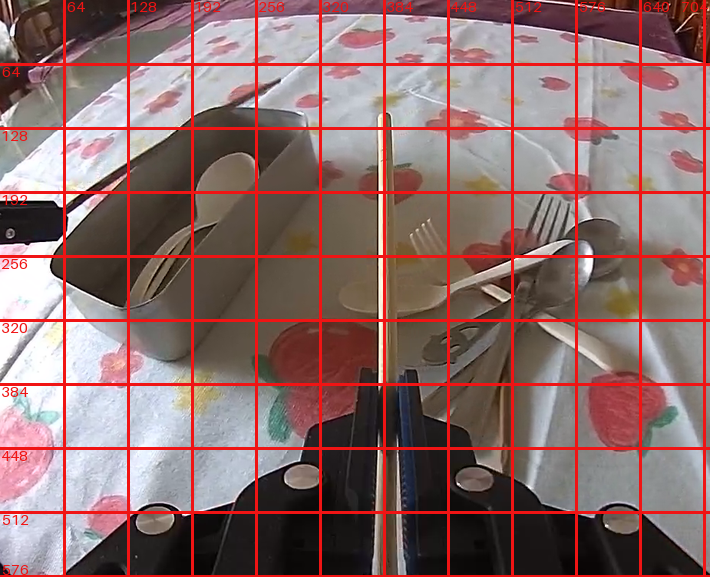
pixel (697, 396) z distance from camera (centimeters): 21
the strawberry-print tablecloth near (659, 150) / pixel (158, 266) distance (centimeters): 43
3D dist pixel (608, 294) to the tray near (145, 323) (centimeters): 28
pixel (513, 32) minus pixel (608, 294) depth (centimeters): 30
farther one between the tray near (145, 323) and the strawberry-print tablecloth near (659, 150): strawberry-print tablecloth
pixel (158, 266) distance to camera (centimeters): 31
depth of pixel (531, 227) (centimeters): 31
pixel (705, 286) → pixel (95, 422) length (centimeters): 41
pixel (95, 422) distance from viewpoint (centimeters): 26
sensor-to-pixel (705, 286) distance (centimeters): 25
